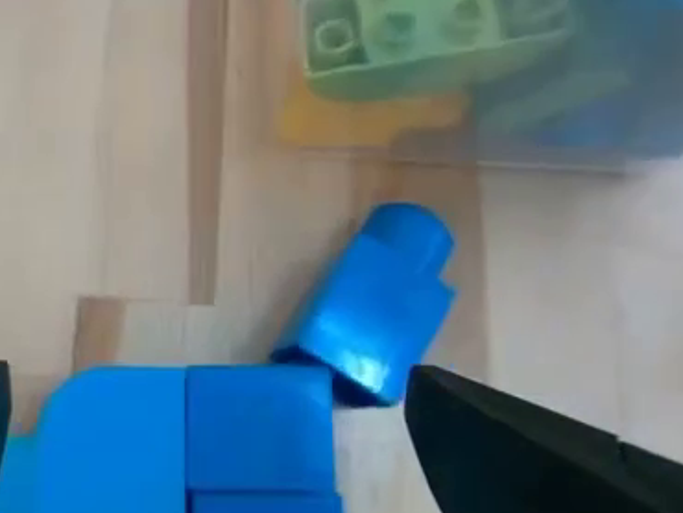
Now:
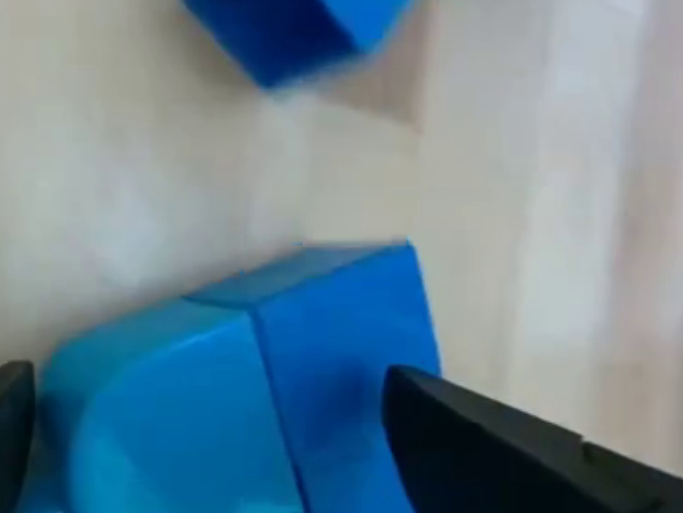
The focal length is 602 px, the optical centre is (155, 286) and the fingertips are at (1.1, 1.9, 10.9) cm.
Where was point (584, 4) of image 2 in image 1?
[660, 259]
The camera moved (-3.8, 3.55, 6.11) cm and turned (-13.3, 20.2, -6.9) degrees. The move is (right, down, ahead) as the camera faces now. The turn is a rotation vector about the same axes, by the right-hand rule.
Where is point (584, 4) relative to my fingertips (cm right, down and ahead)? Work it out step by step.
Same point in image 1: (660, 259)
Lens distortion: small
Without the rotation = (660, 259) rotated by (13.3, -20.2, 6.9) degrees = (386, 173)
Disparity in x = 386 − 584 = -198 px
Pixels from centre = 386 − 155 = 231 px
Depth = (focal length × move right − pixels from centre × move ahead) ÷ disparity = (602 × (-3.8) − 231 × 6.11) ÷ (-198) = (-2287.6 − 1411.41) ÷ (-198) = -3699.01 ÷ (-198) = 18.7 cm
Right of the camera ≈ 13.5 cm
Down from the camera ≈ -8.9 cm
Offset = (right, down, depth) − fingertips = (13.5, -8.9, 18.7) − (1.1, 1.9, 10.9) = (12.4, -10.8, 7.8) cm
Between the fingers? no
